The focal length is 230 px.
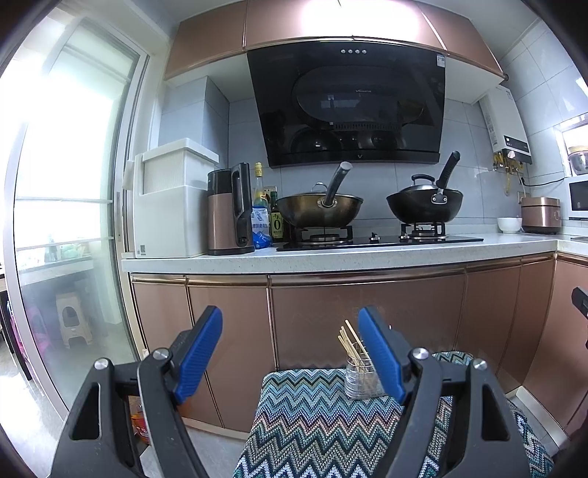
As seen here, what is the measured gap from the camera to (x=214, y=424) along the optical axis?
684 mm

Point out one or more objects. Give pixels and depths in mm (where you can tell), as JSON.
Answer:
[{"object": "glass cup", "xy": [362, 378]}, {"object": "zigzag cloth", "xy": [312, 415], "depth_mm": 397}]

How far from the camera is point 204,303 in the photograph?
0.615 meters

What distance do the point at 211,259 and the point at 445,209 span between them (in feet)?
2.522

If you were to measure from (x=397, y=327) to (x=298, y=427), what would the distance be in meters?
0.367

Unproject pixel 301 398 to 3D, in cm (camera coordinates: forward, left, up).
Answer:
(45.7, -2.5, -36.4)

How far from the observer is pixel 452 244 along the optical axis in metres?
0.534

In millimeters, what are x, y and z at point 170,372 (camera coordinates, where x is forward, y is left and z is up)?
(70, 48, -49)

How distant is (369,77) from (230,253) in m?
0.848

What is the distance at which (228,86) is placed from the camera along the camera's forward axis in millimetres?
931

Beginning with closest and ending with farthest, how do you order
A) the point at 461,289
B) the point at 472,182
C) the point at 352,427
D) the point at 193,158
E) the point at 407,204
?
the point at 352,427 → the point at 461,289 → the point at 193,158 → the point at 407,204 → the point at 472,182

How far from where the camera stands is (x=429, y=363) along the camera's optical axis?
6.6 centimetres

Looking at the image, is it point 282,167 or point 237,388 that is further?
point 282,167

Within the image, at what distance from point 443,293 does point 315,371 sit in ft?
1.380

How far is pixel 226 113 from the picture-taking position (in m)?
1.064

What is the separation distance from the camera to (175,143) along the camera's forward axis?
58.6 cm

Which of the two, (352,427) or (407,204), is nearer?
(352,427)

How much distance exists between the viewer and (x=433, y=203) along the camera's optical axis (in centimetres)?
62.6
